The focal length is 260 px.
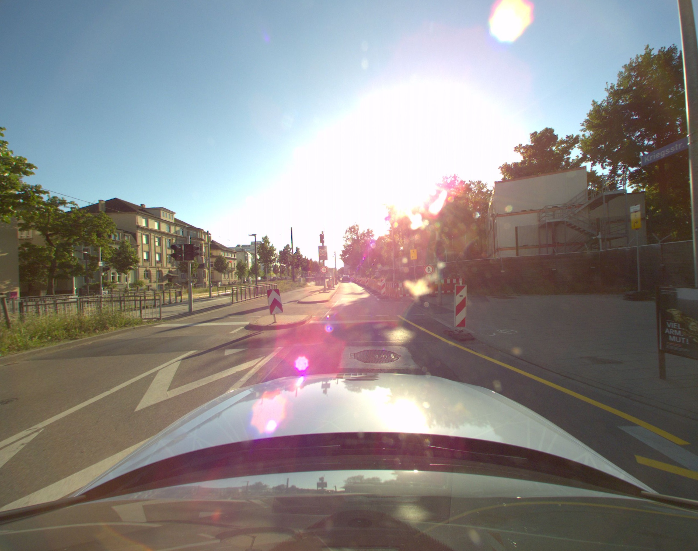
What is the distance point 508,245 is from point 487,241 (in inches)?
668

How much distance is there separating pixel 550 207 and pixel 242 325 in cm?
2343

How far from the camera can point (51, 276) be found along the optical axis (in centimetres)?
3426

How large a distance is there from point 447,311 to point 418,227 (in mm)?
25700

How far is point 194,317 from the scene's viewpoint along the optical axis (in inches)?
403

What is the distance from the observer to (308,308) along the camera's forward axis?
12461 mm

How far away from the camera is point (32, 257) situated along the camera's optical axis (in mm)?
34483

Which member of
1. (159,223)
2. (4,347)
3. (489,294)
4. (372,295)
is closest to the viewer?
(4,347)

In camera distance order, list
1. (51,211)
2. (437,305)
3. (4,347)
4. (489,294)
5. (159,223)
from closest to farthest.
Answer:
1. (4,347)
2. (51,211)
3. (437,305)
4. (489,294)
5. (159,223)

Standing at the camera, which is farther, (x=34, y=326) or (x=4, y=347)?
(x=34, y=326)

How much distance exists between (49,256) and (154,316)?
1363 inches

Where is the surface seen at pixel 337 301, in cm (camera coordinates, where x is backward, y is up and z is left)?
(-1581, -163, 100)

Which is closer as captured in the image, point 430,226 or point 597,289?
point 597,289

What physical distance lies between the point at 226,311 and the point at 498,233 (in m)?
21.2

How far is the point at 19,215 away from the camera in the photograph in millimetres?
6869

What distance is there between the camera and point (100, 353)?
5.49 meters

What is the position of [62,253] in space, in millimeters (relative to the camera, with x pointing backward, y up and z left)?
(-33104, 2566, 36990)

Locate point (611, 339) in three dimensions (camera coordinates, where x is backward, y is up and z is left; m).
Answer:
(-5.37, -1.33, -5.29)

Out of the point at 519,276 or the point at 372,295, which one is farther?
the point at 372,295

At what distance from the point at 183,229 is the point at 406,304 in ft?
243

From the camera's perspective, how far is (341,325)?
807 cm

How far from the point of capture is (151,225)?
57.2 meters

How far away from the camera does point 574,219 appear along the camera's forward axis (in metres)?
19.8
